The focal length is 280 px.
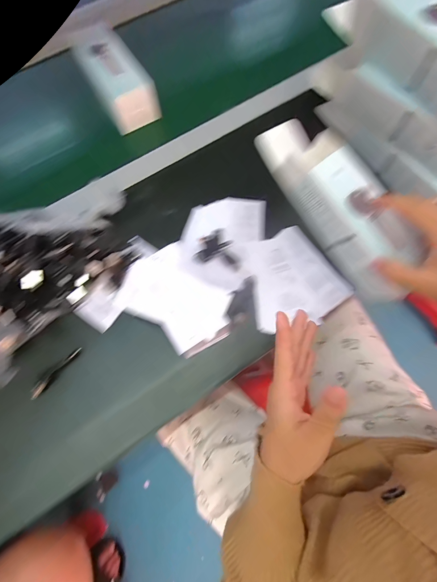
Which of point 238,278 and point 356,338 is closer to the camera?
point 238,278

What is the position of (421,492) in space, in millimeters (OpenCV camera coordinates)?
(173, 171, 242)

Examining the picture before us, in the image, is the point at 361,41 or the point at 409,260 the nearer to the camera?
the point at 409,260

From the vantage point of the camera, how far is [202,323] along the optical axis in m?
0.32

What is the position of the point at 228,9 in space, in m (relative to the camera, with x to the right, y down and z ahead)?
(0.022, -0.613, 0.621)

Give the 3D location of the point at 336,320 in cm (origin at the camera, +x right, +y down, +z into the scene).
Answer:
(21.1, 5.3, 51.0)

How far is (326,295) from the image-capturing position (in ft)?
1.22

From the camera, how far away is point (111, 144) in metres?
0.47

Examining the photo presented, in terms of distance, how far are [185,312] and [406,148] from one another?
1.129ft

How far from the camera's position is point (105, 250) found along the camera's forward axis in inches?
14.10

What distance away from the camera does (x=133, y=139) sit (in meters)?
0.47

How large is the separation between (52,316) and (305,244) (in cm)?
33.8

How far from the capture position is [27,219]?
346mm

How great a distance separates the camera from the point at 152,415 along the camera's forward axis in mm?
337

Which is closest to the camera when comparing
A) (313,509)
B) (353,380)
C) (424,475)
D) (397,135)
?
(424,475)

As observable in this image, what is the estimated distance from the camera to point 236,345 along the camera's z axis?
361 millimetres

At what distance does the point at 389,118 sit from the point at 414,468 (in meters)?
0.39

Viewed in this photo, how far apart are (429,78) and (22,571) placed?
799 millimetres

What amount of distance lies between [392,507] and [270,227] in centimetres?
32.9

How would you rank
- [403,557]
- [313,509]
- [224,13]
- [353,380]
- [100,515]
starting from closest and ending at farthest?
1. [403,557]
2. [313,509]
3. [353,380]
4. [224,13]
5. [100,515]

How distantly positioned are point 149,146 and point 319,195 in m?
0.33

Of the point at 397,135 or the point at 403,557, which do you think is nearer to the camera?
the point at 403,557

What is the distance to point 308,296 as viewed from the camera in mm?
371
